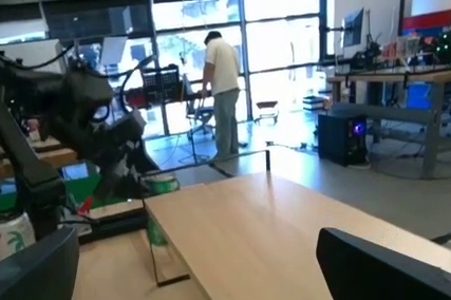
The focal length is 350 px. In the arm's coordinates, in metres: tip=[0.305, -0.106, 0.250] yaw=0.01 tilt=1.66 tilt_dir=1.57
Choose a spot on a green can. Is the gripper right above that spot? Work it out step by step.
Green can: at (163, 183)
Where the gripper would land: below the image
Gap right in the image ≈ -0.042 m
Gap up in the image ≈ 0.432 m
Image right, in the arm's axes = (cos(yaw), sin(yaw)) = (cos(0.01), sin(0.01)) = (1.000, 0.010)
Image up, in the arm's axes = (-sin(yaw), cos(yaw)) = (-0.010, 1.000)
Move = gap right · image right + gap up · image up = -0.042 · (1.000, 0.010) + 0.432 · (-0.010, 1.000) = (-0.046, 0.432) m
New position = tip + move = (0.305, -0.106) + (-0.046, 0.432) = (0.259, 0.326) m
Length of the move = √((-0.046)² + 0.432²) = 0.434 m
Lined up (within 0.02 m)? 0.434 ≥ 0.02, so no
